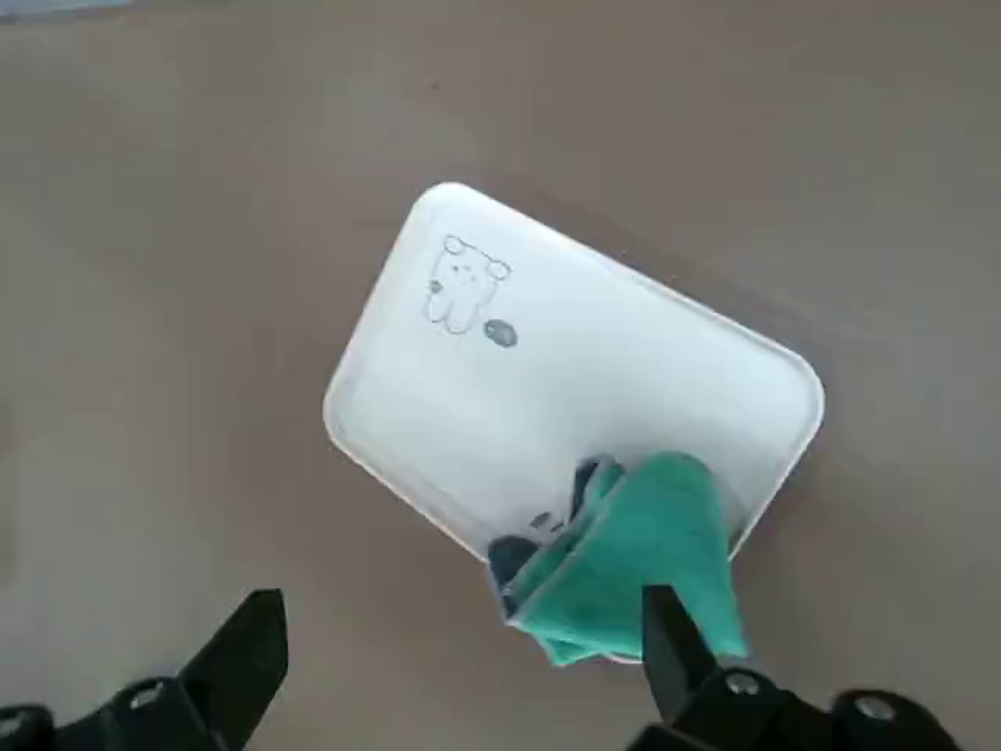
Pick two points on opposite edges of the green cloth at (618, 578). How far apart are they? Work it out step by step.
Actual size: about 11.0 cm
Edge pixels: (605, 462), (628, 656)
Apparent size = sqrt((628 - 605)^2 + (656 - 462)^2) = 195 px
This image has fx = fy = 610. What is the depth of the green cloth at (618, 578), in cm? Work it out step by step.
Distance = focal length * actual size / apparent size = 610 * 11.0 / 195 = 34.4 cm
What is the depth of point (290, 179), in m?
0.508
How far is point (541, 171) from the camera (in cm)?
41.5
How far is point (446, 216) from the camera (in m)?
0.444
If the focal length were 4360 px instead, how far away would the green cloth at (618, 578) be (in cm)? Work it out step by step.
Distance = focal length * actual size / apparent size = 4360 * 11.0 / 195 = 245.9 cm
